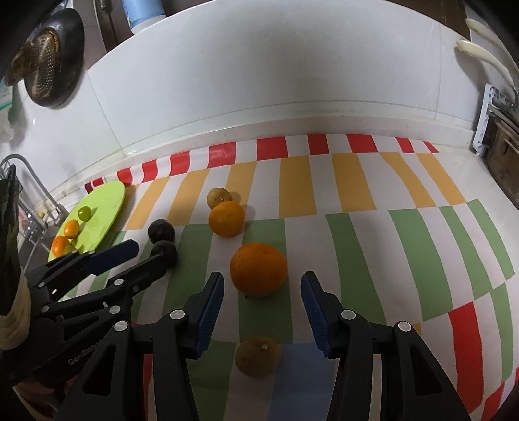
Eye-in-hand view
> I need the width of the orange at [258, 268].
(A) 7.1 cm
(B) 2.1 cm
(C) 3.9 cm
(C)
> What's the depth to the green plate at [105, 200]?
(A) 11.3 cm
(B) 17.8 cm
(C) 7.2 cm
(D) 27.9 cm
(D)
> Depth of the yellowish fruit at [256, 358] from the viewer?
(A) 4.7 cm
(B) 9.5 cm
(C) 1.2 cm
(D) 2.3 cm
(B)
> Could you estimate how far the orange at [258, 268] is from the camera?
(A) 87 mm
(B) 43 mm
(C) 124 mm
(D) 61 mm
(C)
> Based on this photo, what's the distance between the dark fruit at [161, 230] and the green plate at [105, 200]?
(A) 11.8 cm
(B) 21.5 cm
(B)
